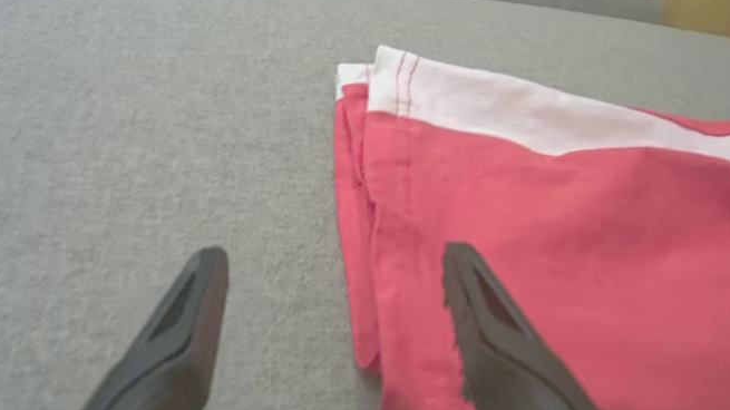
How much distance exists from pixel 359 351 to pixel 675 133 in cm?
17.2

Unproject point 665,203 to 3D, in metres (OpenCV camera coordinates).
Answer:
(0.108, -0.001, 0.201)

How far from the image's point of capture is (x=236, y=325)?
15.1 centimetres

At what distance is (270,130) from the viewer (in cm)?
21.1

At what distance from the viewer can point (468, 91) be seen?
8.84 inches

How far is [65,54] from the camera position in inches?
8.81

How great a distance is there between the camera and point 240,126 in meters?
0.210

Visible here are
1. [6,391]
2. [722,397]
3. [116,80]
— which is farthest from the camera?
[116,80]

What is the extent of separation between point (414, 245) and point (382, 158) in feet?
0.129

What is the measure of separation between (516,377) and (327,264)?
0.330 ft

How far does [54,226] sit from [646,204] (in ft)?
0.653

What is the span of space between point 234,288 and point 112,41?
0.145 m

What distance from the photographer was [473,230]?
0.604 ft

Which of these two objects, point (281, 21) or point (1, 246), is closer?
point (1, 246)

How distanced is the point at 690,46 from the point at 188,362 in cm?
40.4

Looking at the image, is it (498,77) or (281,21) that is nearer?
(498,77)

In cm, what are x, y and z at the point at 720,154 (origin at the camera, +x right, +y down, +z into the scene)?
(14.6, -2.1, 23.0)

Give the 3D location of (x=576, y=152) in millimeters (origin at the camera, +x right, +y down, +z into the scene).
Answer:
(84, -21, 222)

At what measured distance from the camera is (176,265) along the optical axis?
0.160 m

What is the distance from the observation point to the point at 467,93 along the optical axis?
225 mm

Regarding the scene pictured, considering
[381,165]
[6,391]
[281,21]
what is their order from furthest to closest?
[281,21] → [381,165] → [6,391]

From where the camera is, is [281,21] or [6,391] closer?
[6,391]

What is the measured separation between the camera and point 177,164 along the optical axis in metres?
0.189
